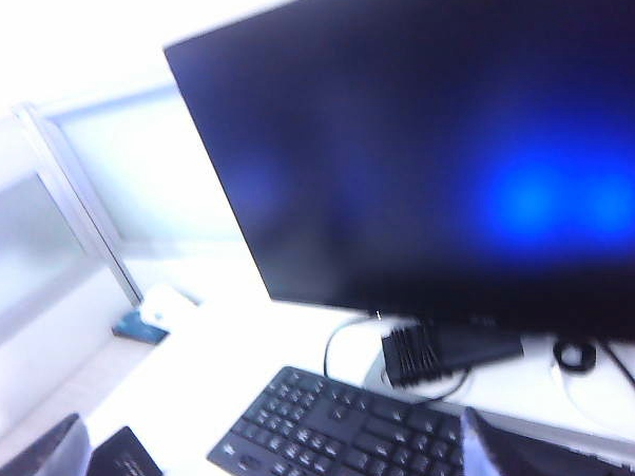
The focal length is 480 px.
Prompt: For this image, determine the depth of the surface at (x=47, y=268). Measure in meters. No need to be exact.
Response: Close to 0.86 meters.

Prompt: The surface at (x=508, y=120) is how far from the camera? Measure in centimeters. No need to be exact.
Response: It's roughly 34 centimeters from the lens.

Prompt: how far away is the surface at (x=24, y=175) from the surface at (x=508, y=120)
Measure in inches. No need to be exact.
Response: Straight line: 31 inches.

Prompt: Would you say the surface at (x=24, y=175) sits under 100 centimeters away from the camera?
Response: Yes.

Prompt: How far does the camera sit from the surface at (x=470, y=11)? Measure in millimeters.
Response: Maybe 318 millimeters.

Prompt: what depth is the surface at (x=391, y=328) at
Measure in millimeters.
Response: It's about 628 millimeters away.

